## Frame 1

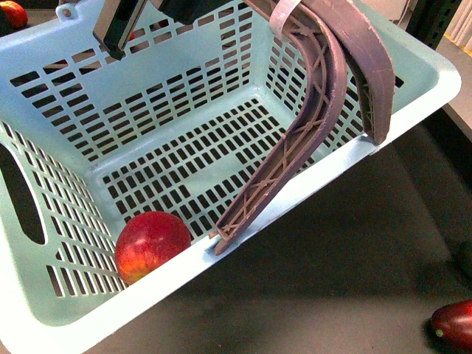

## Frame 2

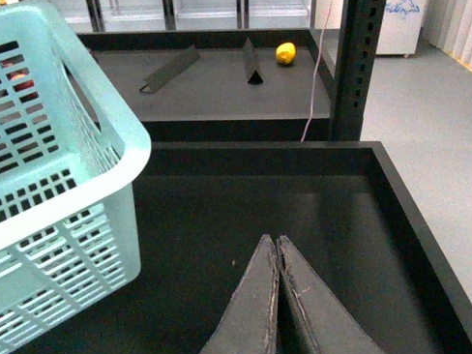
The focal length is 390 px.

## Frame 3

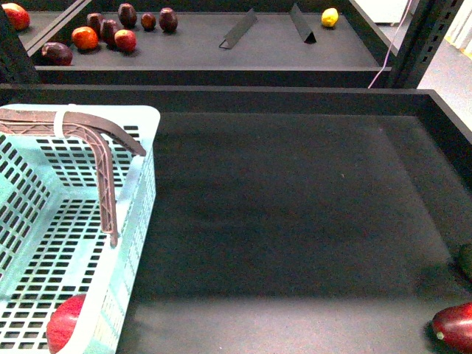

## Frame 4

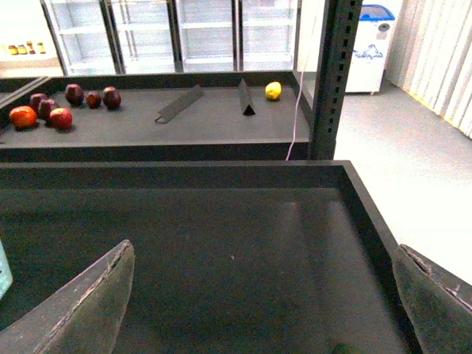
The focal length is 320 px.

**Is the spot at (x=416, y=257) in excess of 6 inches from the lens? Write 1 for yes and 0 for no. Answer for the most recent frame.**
0

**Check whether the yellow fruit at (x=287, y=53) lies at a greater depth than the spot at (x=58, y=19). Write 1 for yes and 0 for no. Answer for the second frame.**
1

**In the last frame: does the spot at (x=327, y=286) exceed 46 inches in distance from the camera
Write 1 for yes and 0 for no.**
0

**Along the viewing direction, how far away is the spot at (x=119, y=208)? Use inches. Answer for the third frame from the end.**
It's roughly 11.3 inches from the lens.

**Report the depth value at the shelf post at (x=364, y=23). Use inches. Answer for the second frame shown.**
25.6 inches, roughly.

